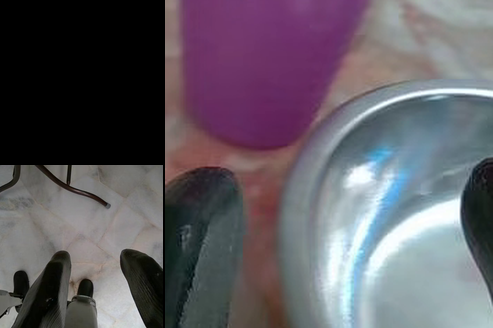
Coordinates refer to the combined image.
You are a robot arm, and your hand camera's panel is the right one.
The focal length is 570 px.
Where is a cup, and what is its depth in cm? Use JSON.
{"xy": [275, 6], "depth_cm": 15.6}
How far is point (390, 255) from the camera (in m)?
0.170
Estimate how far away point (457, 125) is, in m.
0.191
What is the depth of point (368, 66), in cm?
27.6
